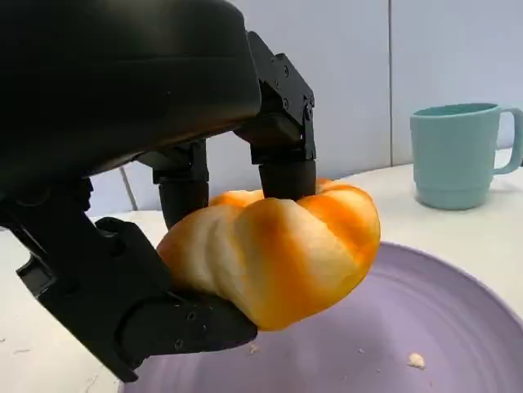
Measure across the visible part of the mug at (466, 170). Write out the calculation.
Real size: about 10.0 cm
Opposite edges: (466, 103), (466, 209)
Apparent size = 209 - 103 = 106 px
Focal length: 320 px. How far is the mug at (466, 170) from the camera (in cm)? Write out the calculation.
Distance from the camera = focal length * real size / apparent size = 320 * 10.0 / 106 = 30.2 cm
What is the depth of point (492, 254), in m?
0.230
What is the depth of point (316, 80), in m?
0.418
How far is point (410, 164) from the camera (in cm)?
46.3
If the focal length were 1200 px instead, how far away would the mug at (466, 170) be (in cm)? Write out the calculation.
Distance from the camera = focal length * real size / apparent size = 1200 * 10.0 / 106 = 113.2 cm
